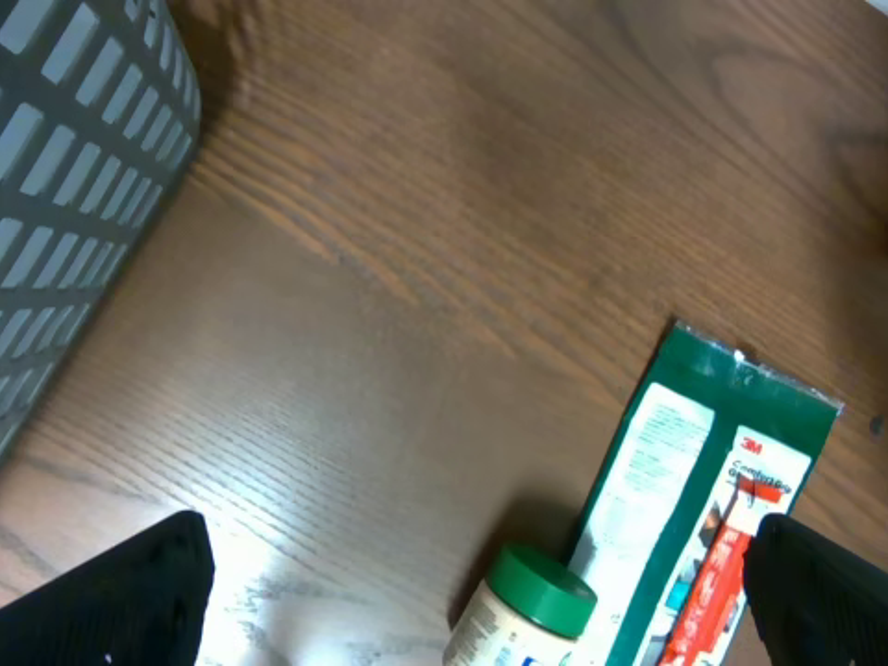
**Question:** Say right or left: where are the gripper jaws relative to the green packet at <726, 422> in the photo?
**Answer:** Left

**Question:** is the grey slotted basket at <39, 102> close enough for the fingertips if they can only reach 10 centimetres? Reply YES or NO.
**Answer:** NO

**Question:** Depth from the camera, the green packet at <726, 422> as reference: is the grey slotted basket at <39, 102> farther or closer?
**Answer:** Closer

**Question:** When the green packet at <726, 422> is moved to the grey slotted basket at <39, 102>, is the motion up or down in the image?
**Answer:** Up

